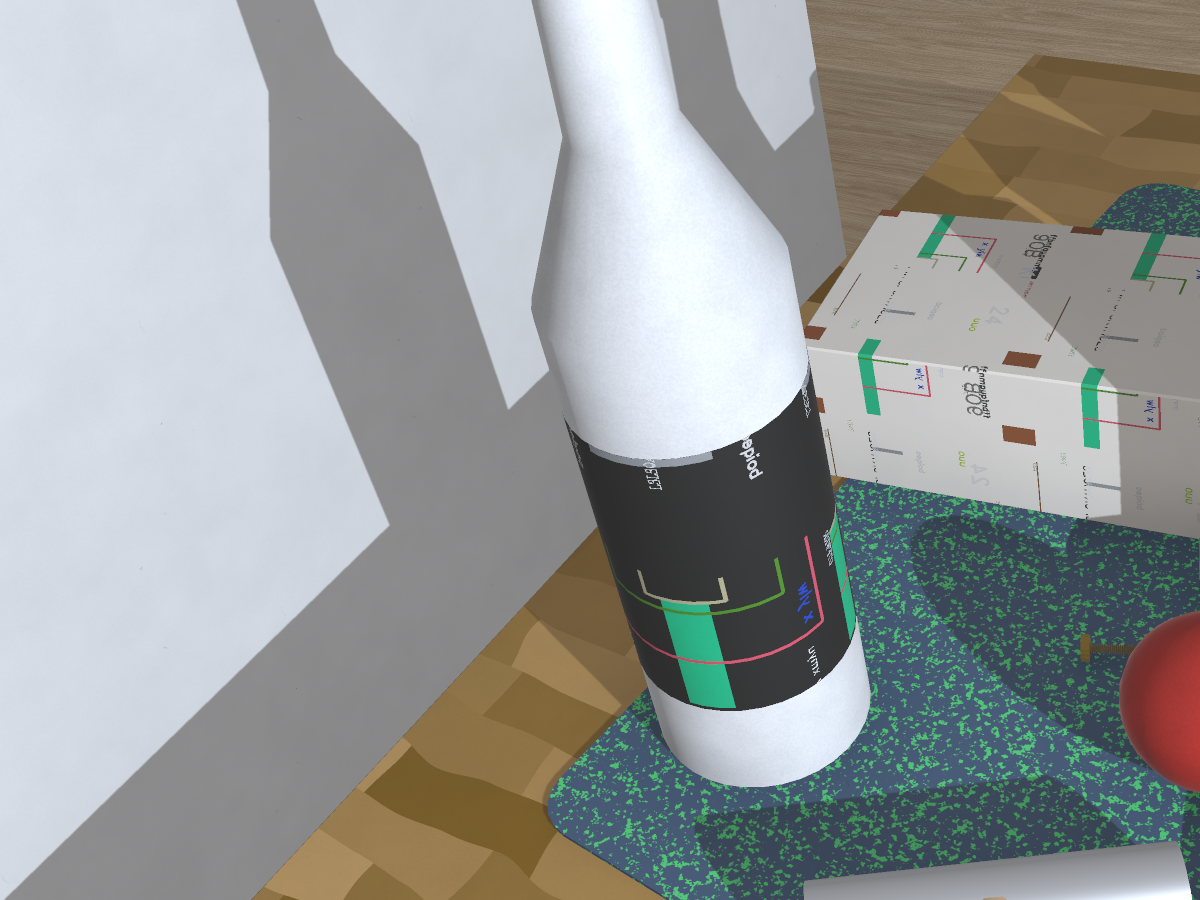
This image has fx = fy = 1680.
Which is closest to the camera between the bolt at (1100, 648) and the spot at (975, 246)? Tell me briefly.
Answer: The bolt at (1100, 648), it seems.
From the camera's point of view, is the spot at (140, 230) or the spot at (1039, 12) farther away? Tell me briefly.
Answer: My answer is the spot at (1039, 12).
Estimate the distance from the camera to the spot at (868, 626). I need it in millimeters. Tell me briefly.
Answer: Its depth is about 615 mm.
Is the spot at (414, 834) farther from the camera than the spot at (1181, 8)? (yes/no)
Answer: no
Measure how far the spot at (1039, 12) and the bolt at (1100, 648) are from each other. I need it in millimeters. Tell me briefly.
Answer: I'd say 2394 mm.
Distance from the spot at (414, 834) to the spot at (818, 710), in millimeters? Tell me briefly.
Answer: About 151 mm, straight-line.
